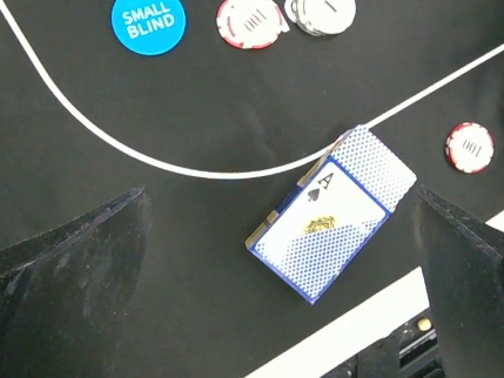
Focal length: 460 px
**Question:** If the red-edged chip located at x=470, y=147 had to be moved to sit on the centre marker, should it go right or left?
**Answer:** Left

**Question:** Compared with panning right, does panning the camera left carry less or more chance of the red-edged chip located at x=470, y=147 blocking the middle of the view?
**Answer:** Less

